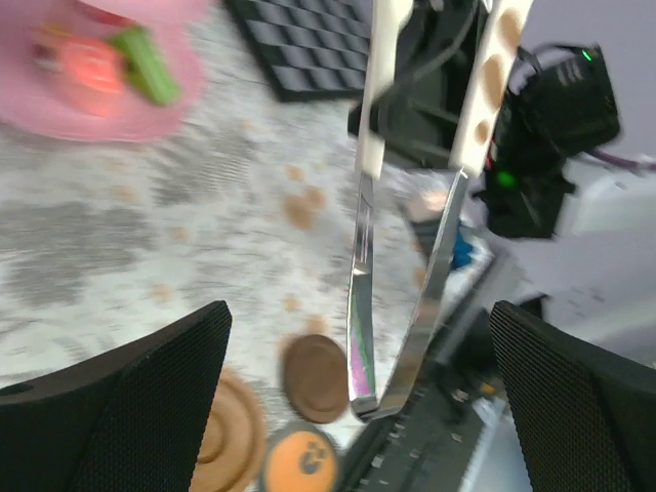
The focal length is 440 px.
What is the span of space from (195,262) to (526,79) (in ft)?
1.063

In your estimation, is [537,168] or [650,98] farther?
[650,98]

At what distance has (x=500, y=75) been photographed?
17.2 cm

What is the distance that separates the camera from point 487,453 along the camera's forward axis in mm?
569

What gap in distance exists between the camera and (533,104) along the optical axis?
0.311m

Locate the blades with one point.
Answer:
(427, 305)

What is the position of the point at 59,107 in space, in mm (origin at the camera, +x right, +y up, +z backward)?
(-232, 121, -404)

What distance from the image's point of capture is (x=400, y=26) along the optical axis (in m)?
0.213

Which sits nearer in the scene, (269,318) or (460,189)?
(460,189)

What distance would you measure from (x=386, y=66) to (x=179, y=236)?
287 mm

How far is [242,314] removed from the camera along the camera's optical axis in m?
0.435

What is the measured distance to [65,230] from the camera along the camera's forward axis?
1.210ft

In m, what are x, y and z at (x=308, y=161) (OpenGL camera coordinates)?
(-0.025, 0.111, -0.588)

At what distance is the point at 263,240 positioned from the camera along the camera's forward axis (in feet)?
1.601

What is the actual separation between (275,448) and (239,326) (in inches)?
4.53

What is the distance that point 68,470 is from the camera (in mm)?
73

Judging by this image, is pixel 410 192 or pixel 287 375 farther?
pixel 410 192

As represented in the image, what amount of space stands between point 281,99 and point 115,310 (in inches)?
13.42
